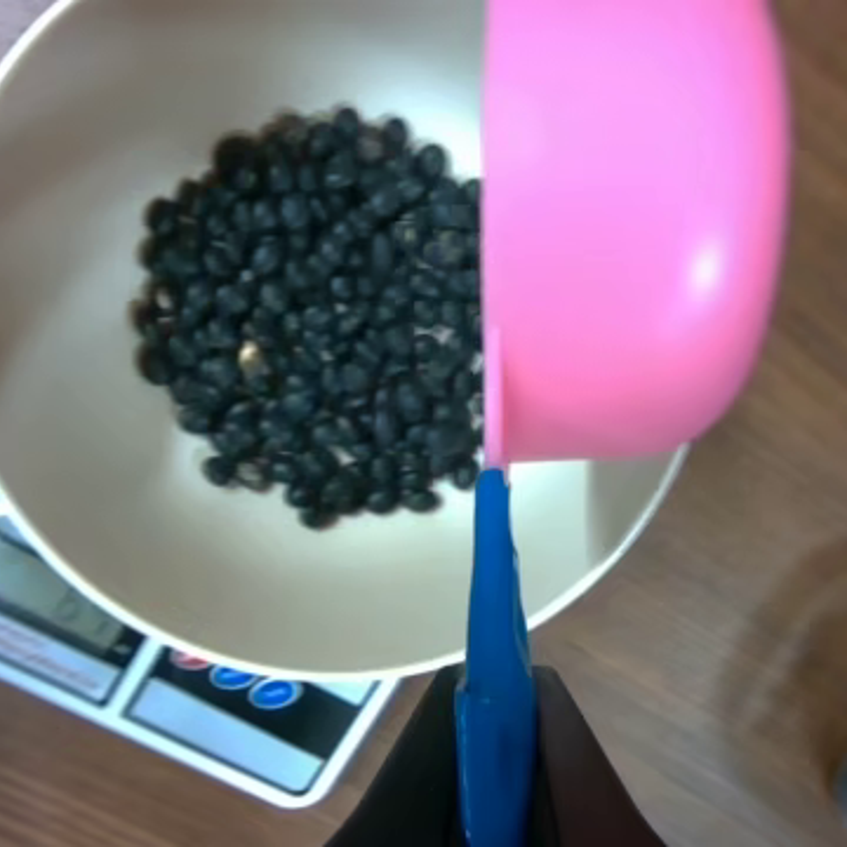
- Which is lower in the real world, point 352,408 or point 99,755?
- Point 99,755.
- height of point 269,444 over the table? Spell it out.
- Five centimetres.
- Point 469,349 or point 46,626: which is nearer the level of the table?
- Point 46,626.
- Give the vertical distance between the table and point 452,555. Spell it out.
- Six centimetres.
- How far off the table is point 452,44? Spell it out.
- Eight centimetres.
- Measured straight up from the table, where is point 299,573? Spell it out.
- Six centimetres.
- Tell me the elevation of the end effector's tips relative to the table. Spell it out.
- Nineteen centimetres.
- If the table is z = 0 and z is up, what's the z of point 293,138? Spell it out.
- Five centimetres.
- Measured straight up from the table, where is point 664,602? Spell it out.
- Zero centimetres.
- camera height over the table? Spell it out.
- Twenty-eight centimetres.
